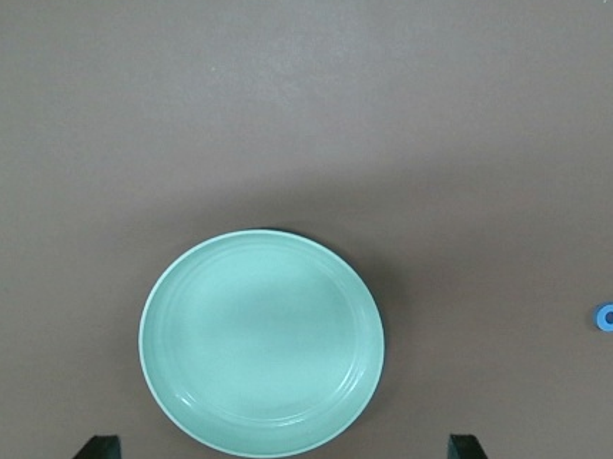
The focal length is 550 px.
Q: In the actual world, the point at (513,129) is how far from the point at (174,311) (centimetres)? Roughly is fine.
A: 31 centimetres.
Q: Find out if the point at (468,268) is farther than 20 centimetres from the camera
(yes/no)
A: Yes.
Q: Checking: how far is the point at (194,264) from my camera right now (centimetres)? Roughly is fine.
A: 45 centimetres.
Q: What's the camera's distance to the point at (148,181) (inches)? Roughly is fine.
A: 18 inches.
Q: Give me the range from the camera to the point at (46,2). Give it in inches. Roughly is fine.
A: 17 inches.
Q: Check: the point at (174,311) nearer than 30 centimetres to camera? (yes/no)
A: No.
